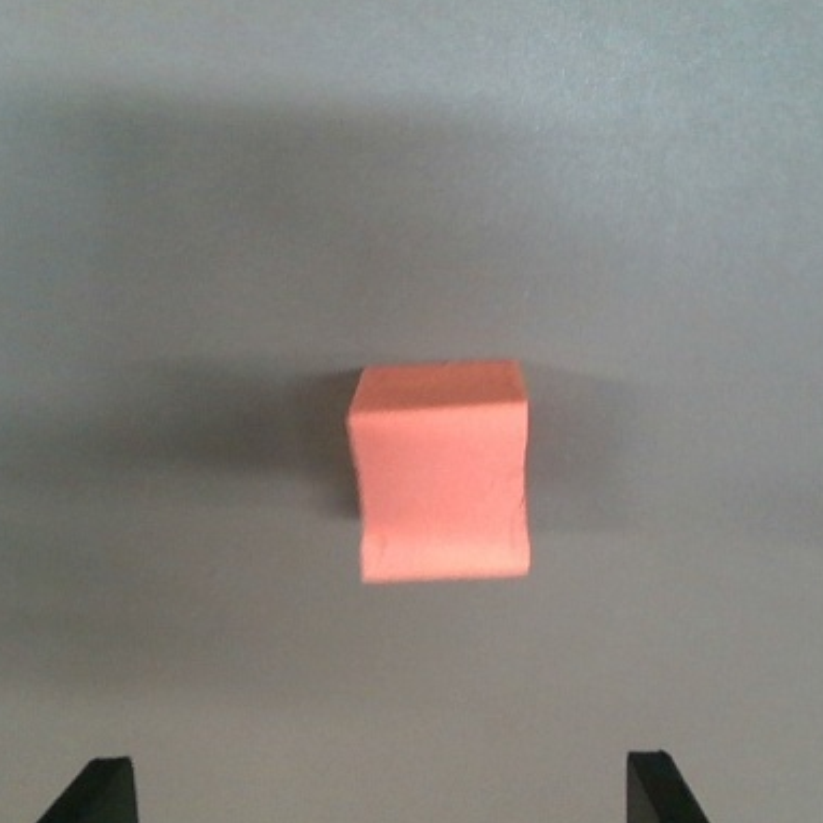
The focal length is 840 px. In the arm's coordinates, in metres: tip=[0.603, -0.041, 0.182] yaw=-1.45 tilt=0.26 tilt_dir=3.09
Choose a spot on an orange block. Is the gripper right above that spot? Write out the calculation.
Orange block: at (438, 475)
Spot straight below the gripper: (419, 500)
Gap right in the image: about 0.007 m
Gap up in the image: about 0.009 m
Image right, in the arm's axes = (cos(yaw), sin(yaw)) = (cos(-1.45), sin(-1.45)) = (0.121, -0.993)
Image up, in the arm's axes = (-sin(yaw), cos(yaw)) = (0.993, 0.121)
Move = gap right * image right + gap up * image up = 0.007 * (0.121, -0.993) + 0.009 * (0.993, 0.121) = (0.010, -0.006) m
Goal = tip + move = (0.603, -0.041) + (0.010, -0.006) = (0.613, -0.047) m
Distance to move = sqrt(0.010^2 + (-0.006)^2) = 0.012 m
Lined up (within 0.02 m)? 0.012 < 0.02, so yes
